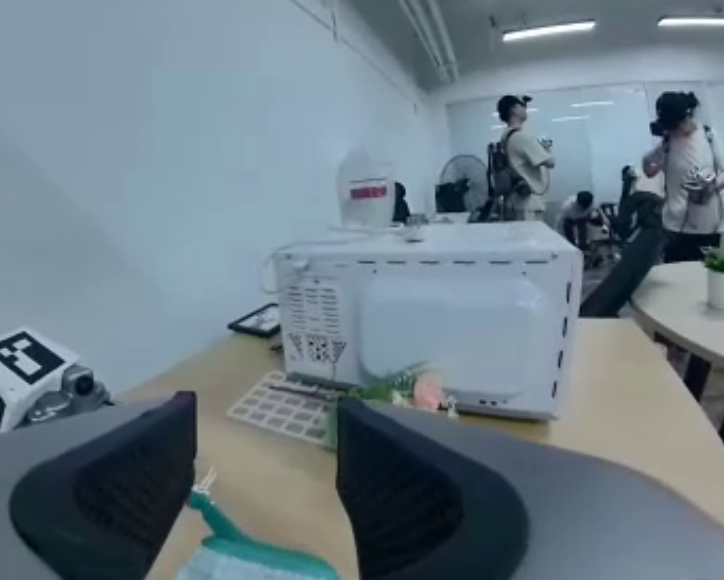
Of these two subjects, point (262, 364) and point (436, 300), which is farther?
point (262, 364)

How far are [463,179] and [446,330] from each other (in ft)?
15.183

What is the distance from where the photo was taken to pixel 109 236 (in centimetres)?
59.4

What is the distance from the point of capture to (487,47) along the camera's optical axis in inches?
166.54

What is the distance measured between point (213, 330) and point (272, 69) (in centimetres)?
111.5

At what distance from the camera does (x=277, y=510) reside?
349 mm

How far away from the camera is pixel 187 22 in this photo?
709mm

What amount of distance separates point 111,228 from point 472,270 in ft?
2.491

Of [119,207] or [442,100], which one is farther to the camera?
[442,100]

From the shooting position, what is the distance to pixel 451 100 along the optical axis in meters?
4.760

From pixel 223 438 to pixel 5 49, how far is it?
894mm

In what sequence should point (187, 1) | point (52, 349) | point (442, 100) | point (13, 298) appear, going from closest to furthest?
point (52, 349), point (13, 298), point (187, 1), point (442, 100)

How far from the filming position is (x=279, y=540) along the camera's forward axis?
0.310m

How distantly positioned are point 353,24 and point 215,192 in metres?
2.112

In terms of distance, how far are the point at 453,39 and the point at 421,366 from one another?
5.679 metres

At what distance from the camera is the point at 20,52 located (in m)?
0.300

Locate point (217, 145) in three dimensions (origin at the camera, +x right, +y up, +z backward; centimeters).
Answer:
(-45.5, 47.3, -90.0)

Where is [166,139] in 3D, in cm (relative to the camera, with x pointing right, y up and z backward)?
(-53.1, 42.2, -71.6)

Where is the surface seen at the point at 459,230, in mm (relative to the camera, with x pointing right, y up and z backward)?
(181, 105, -598)

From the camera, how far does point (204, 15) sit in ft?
2.516

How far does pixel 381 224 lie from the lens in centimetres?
180.1

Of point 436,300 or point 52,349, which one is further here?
point 436,300

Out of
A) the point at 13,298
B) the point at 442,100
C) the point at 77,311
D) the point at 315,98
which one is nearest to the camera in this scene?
the point at 13,298
